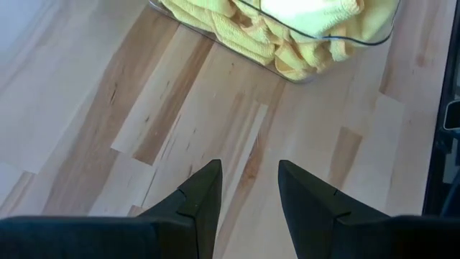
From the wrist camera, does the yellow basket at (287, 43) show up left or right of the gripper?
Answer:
right
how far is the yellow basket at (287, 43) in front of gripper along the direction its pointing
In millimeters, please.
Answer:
138 millimeters
